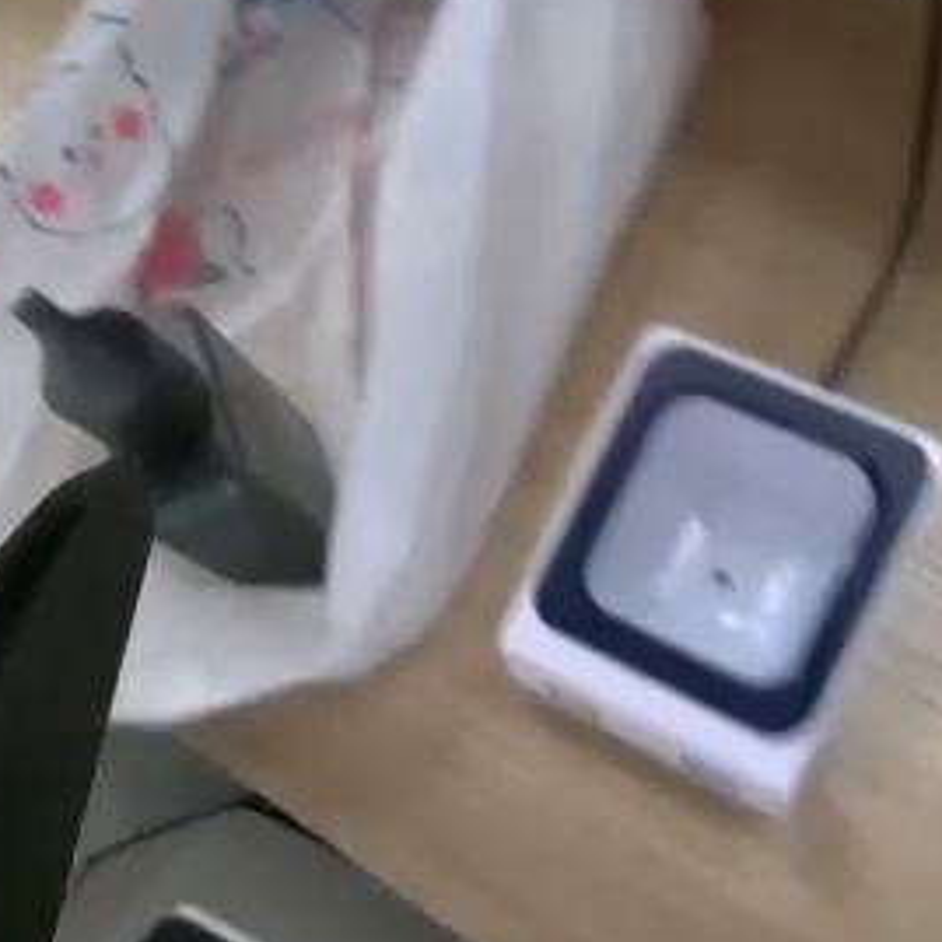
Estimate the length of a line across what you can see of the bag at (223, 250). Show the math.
True size ≈ 19.2 cm
Endpoints: (0, 148), (545, 397)
Apparent size = √((545 − 0)² + (397 − 148)²) = 599 px
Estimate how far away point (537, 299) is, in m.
0.345
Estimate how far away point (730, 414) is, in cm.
31.1
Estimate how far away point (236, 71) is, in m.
0.427
